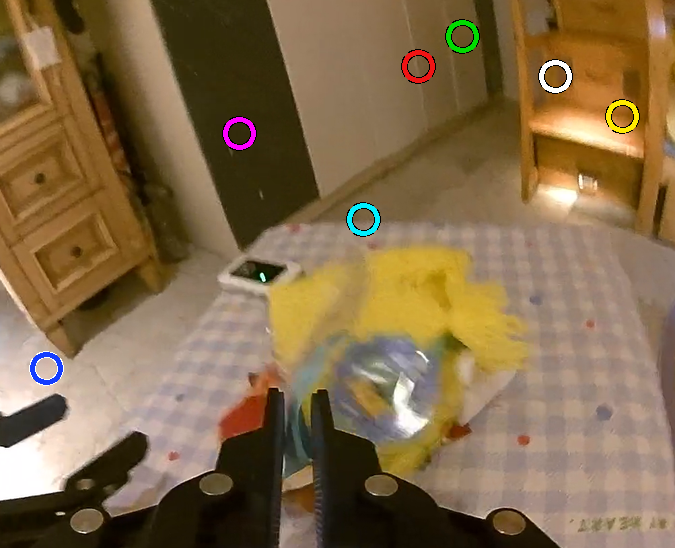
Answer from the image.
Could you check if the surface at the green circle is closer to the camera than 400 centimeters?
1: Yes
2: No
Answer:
1: Yes
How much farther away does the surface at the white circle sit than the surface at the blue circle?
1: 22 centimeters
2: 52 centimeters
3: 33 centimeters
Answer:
1: 22 centimeters
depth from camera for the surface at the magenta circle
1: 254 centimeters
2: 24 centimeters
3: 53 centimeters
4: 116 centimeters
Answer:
4: 116 centimeters
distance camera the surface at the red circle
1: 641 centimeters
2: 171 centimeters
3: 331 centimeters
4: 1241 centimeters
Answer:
2: 171 centimeters
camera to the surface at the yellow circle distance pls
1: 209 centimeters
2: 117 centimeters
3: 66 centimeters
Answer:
2: 117 centimeters
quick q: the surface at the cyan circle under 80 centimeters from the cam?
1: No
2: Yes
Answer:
1: No
